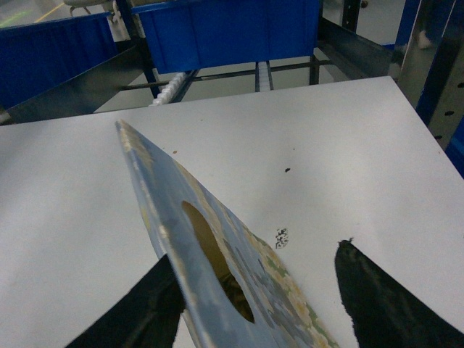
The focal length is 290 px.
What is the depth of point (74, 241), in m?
0.278
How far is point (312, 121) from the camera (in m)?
0.350
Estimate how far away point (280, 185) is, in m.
0.286
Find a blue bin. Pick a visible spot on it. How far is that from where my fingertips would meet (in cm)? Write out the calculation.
Where the fingertips would meet: pixel (263, 244), depth: about 10.1 cm
Blue bin: pixel (192, 34), depth: about 77.0 cm
Forward = object depth - fingertip depth = 77.0 - 10.1 = 66.9 cm
Right of the fingertips: about -12.8 cm
Down from the fingertips: about -40.8 cm
Distance = sqrt(forward^2 + right^2 + down^2) = sqrt(66.9^2 + (-12.8)^2 + (-40.8)^2) = 79.4 cm
